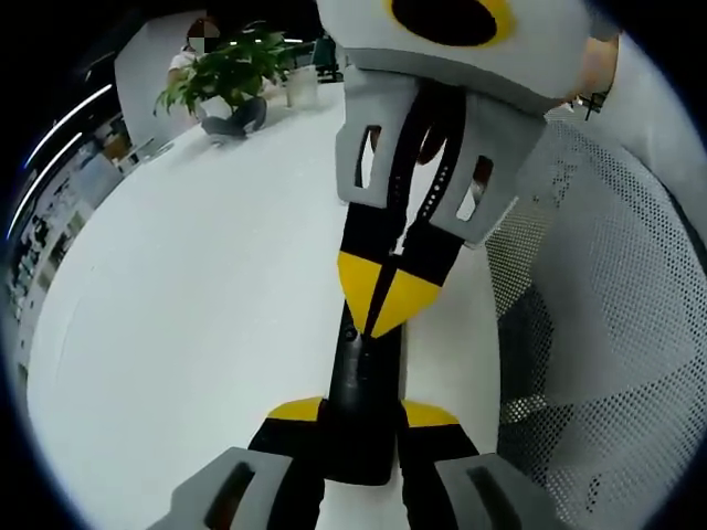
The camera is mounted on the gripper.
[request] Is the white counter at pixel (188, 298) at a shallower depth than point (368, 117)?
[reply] nope
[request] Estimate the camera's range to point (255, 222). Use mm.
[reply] 215 mm
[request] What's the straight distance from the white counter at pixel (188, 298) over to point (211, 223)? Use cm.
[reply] 10.2 cm
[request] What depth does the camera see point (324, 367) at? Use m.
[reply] 0.137 m
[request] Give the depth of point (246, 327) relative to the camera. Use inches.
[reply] 5.9 in
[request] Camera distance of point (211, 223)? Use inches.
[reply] 8.6 in
